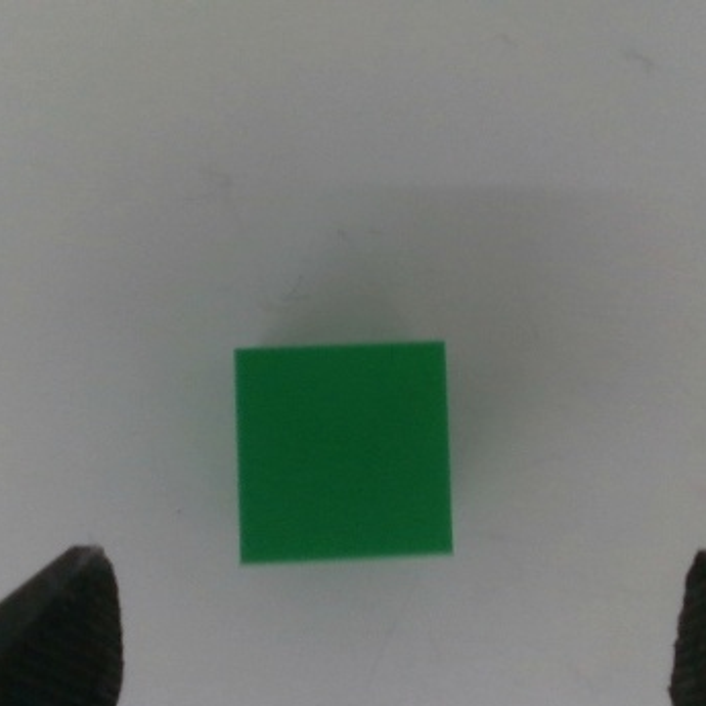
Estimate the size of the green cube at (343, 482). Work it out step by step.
True span ≈ 5.1 cm
Opposite edges: (339, 347), (346, 558)
Span in pixels = √((346 − 339)² + (558 − 347)²) = 211 px
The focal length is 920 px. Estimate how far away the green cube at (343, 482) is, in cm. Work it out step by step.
Distance = focal length × true span / span in pixels = 920 × 5.1 / 211 = 22.2 cm
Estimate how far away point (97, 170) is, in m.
0.269
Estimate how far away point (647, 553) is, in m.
0.276
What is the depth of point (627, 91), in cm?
28.2
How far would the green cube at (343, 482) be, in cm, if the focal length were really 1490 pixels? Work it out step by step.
Distance = focal length × true span / span in pixels = 1490 × 5.1 / 211 = 36.0 cm
